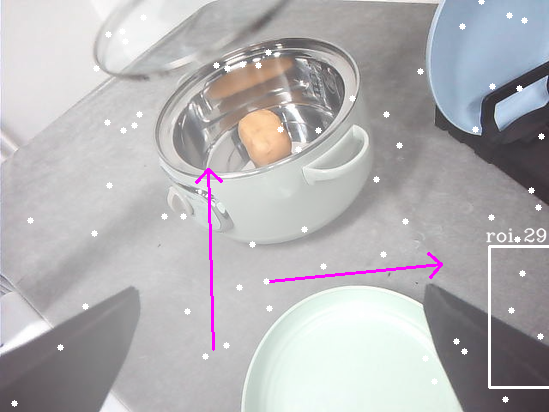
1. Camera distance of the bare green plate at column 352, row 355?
36.1 cm
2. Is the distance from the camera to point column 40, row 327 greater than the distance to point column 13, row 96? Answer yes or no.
no
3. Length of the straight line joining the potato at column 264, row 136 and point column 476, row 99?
25.6 cm
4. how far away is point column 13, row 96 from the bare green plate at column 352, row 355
152.2 cm
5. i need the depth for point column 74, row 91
151.9 cm
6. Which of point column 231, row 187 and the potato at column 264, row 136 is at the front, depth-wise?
point column 231, row 187
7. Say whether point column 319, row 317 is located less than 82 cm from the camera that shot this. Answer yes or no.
yes
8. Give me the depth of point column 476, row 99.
46.3 cm
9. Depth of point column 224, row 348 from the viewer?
40.7 cm
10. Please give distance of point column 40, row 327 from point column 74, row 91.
128.6 cm
